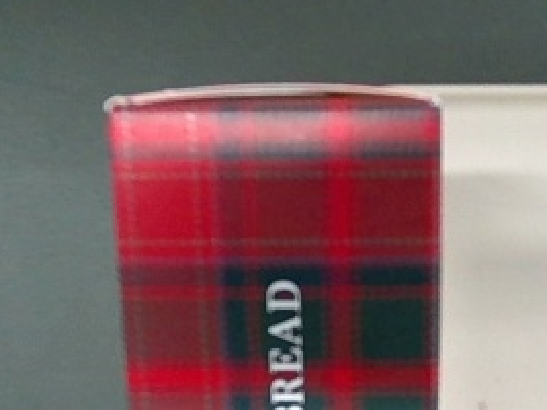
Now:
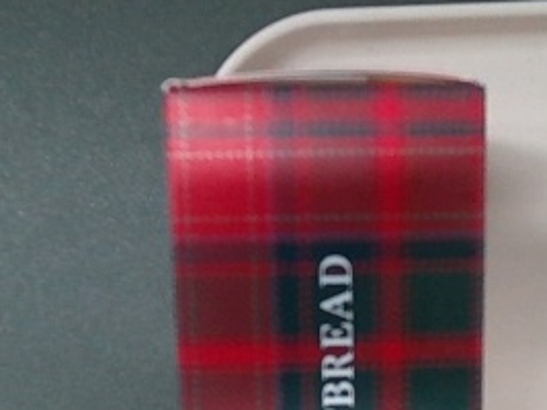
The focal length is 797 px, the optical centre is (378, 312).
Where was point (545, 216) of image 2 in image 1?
[524, 218]
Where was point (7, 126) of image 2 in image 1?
hidden
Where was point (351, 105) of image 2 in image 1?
moved
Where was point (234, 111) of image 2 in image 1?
moved
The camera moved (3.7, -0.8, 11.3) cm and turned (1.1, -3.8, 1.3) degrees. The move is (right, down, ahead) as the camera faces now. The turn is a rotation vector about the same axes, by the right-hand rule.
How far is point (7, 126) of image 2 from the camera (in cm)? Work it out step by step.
Match in image 1: hidden, so can't triangulate
Estimated depth ≈ 19.6 cm
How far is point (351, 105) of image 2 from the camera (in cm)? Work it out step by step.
Match in image 1: it moved, so can't triangulate
Estimated depth ≈ 9.7 cm
